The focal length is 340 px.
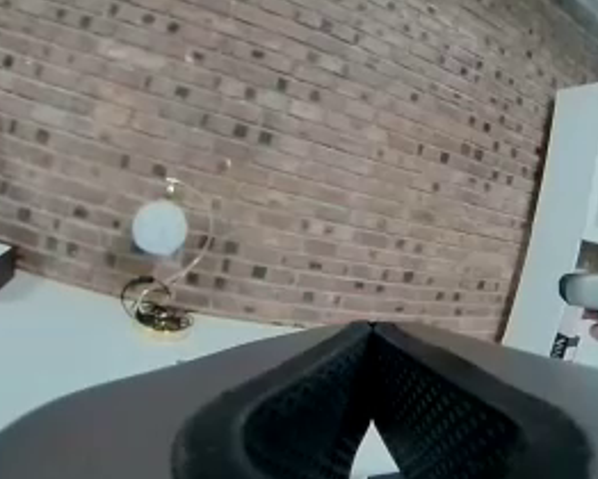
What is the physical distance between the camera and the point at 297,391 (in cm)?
8.4

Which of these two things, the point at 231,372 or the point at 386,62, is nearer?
the point at 231,372

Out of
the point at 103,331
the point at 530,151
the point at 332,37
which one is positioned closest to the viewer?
the point at 103,331

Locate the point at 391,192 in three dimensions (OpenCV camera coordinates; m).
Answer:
(0.319, -0.157, 1.160)

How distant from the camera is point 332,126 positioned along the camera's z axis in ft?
3.48

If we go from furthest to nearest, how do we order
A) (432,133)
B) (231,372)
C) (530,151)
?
1. (530,151)
2. (432,133)
3. (231,372)

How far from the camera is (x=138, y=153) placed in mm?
956

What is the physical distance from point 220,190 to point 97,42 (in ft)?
1.87

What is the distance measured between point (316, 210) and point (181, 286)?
47.5 cm

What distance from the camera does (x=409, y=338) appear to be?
0.341 feet

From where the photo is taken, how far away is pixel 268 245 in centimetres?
110.6

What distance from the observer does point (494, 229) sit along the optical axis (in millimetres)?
1314

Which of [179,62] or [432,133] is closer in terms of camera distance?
[179,62]

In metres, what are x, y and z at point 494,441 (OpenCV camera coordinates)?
(0.038, 0.045, 0.063)

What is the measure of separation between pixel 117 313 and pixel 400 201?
0.95 metres

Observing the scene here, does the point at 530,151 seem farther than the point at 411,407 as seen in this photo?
Yes

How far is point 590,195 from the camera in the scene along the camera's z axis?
40.52 inches

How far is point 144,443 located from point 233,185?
3.317 feet

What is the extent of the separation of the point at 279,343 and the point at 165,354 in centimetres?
84.8

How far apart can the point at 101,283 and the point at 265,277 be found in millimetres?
496

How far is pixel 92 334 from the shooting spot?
2.691ft

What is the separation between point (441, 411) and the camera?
0.08 meters

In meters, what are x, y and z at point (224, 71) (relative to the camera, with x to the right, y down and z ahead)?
(-0.236, -0.485, 0.947)
